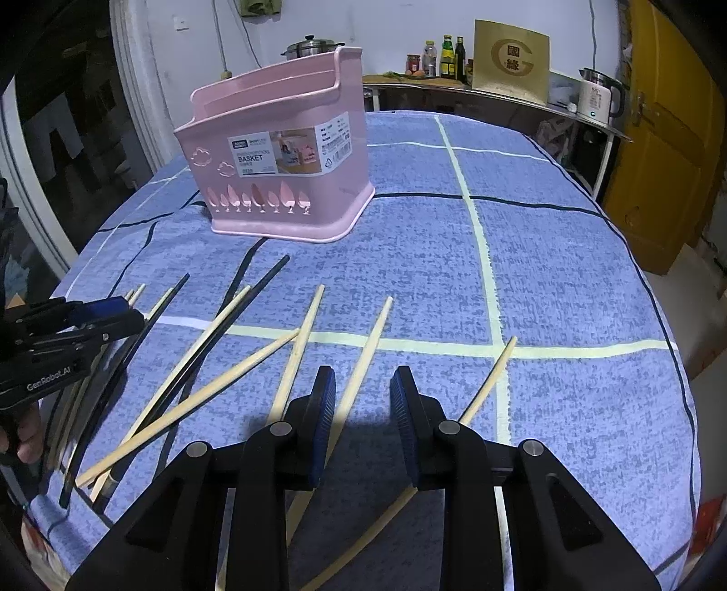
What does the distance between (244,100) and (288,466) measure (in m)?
0.248

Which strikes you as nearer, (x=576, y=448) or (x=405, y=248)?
(x=576, y=448)

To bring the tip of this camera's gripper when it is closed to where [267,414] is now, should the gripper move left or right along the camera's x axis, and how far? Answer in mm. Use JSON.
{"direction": "left", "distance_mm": 47}

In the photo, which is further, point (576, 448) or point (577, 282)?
point (577, 282)

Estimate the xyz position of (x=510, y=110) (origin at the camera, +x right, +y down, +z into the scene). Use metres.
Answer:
(0.750, -0.983, 1.004)

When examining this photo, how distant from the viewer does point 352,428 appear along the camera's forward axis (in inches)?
4.62

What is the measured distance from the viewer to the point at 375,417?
0.120 metres

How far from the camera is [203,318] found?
0.549ft

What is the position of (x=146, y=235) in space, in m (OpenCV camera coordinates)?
(-0.250, -0.081, 0.247)

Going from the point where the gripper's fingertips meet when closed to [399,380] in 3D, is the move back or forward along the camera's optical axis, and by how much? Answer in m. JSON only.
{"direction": "back", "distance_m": 0.018}

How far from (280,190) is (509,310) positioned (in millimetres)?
173

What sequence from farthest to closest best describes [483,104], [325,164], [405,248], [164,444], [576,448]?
[483,104] → [405,248] → [325,164] → [164,444] → [576,448]

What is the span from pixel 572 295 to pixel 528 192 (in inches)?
5.54

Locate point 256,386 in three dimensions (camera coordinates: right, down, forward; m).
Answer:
(-0.055, 0.042, 0.134)

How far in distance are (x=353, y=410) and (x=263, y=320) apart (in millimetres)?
78

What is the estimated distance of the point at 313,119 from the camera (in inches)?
5.39

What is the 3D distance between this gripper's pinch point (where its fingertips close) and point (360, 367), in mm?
9

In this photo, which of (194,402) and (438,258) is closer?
(194,402)

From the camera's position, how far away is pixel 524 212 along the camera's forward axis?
0.687 feet

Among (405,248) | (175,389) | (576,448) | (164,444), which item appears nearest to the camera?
(576,448)

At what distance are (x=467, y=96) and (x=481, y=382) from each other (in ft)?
4.756

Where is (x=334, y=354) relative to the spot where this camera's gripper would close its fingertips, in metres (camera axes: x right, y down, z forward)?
(-0.015, -0.011, 0.013)

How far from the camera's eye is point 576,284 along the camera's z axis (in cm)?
15.2

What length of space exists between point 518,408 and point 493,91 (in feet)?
3.715

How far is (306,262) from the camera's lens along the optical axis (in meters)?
0.190

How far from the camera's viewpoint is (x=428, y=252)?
183 mm

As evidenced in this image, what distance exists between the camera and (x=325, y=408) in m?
0.093
